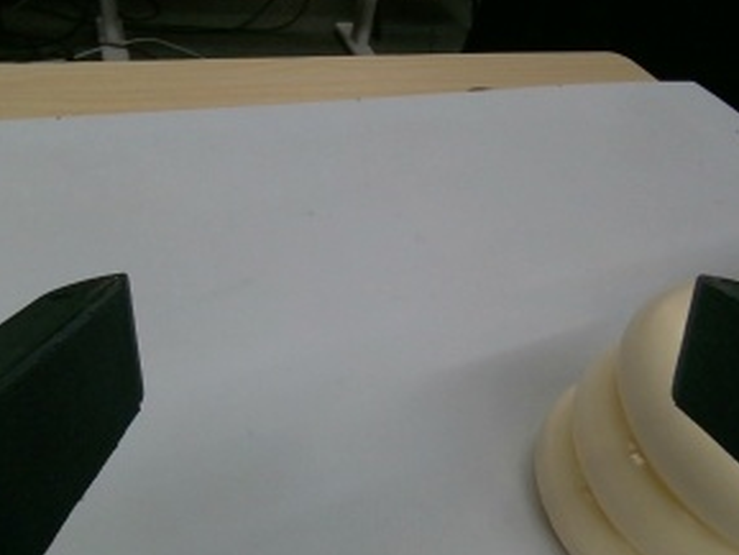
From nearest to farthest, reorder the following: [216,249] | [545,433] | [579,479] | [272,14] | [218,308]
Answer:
[579,479]
[545,433]
[218,308]
[216,249]
[272,14]

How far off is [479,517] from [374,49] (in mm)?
1792

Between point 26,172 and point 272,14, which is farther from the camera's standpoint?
point 272,14

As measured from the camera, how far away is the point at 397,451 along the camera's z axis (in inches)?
9.22

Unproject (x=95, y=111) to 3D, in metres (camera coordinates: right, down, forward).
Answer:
(-0.183, -0.111, 0.373)

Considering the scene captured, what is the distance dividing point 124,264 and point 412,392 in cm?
15.2

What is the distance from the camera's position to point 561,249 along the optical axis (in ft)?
1.135

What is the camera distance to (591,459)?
0.630 feet

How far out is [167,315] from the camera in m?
0.255

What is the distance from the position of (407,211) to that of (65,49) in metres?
1.479

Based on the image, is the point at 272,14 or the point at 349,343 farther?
the point at 272,14

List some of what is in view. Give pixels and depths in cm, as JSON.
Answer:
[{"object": "cream ribbed cup", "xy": [645, 453], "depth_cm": 17.2}]

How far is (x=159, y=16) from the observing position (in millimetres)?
1668

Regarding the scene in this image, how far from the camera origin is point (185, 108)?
39.5 centimetres

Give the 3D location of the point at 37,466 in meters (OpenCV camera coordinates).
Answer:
(-0.040, 0.023, 0.065)

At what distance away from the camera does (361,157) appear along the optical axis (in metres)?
0.366

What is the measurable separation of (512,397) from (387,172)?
16.9cm

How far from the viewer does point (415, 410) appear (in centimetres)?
24.9
